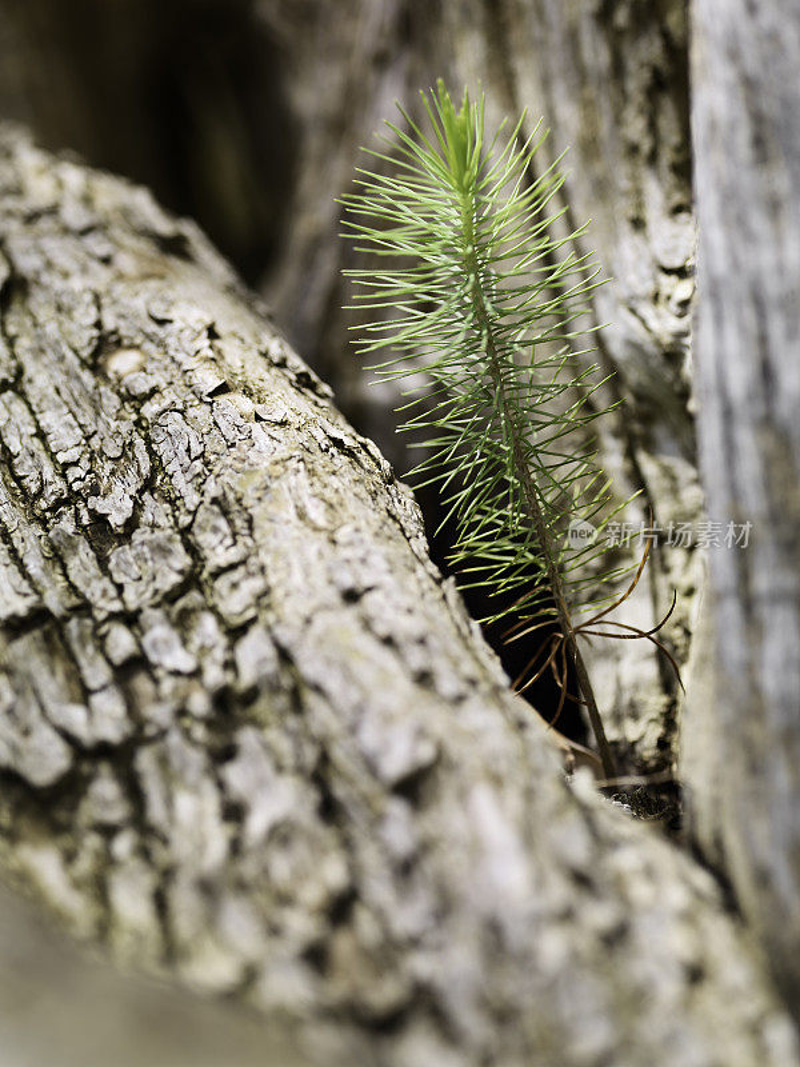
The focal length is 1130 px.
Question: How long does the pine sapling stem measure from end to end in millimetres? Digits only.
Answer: 115

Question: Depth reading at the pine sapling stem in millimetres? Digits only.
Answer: 215

